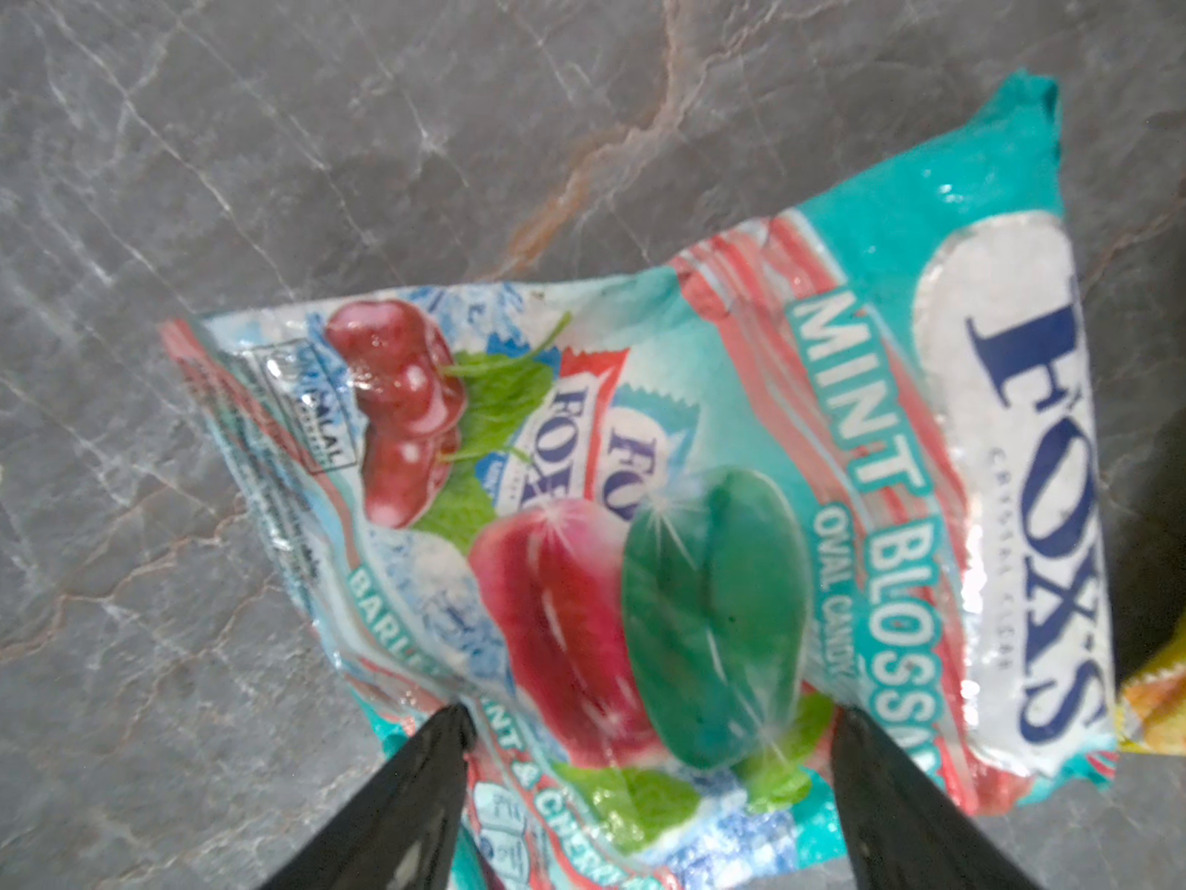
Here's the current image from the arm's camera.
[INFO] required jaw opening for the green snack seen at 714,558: 3 centimetres
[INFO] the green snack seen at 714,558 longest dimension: 4 centimetres
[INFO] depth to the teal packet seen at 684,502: 7 centimetres
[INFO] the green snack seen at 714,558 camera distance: 7 centimetres
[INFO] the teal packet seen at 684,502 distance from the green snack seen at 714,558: 1 centimetre
